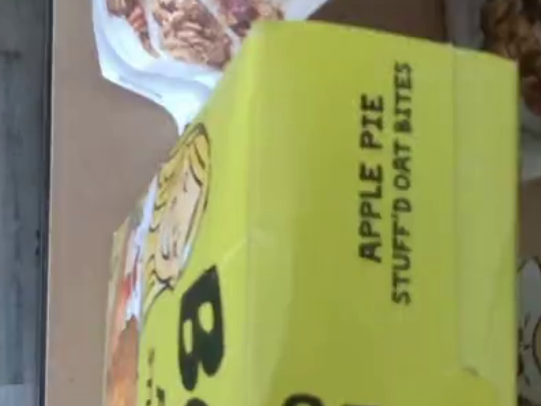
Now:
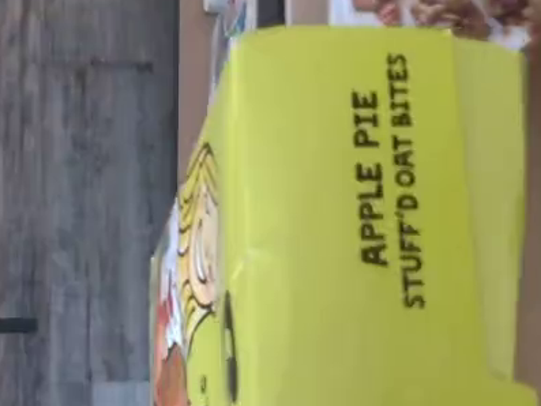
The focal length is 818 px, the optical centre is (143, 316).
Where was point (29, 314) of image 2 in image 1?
out of view
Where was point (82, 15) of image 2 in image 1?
out of view
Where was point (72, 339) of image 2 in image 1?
out of view
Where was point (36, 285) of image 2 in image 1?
out of view
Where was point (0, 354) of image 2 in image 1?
out of view
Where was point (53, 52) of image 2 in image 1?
out of view
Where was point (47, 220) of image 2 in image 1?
out of view
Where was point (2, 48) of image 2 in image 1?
out of view
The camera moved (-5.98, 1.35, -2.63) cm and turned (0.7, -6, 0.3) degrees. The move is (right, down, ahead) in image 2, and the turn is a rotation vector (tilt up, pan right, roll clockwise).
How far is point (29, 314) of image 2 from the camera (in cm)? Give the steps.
In image 1: out of view, so can't triangulate
Estimated depth ~ 103.1 cm
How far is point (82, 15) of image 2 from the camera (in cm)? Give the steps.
In image 1: out of view, so can't triangulate
Estimated depth ~ 110.1 cm
